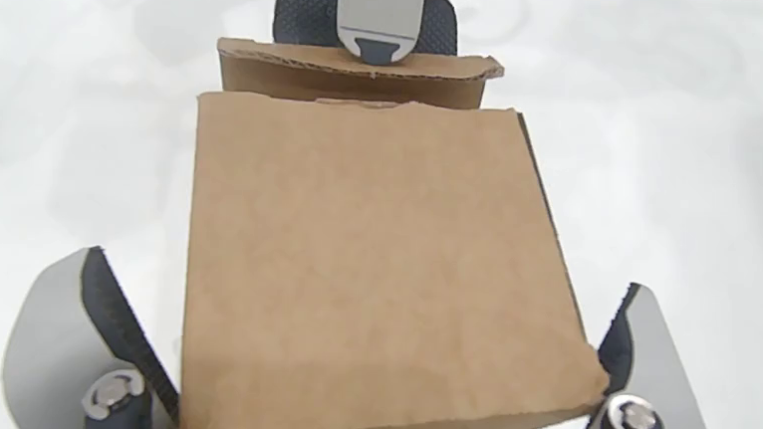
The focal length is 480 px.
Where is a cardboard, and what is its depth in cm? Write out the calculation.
Location: (381, 298)
Edges: (189, 254), (567, 277)
Apparent size = sqrt((567 - 189)^2 + (277 - 254)^2) = 379 px
Physical size ≈ 7.7 cm
Distance = focal length * physical size / apparent size = 480 * 7.7 / 379 = 9.8 cm
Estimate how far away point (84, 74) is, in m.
0.207
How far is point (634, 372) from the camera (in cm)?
9.2
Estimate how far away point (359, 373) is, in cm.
8.4
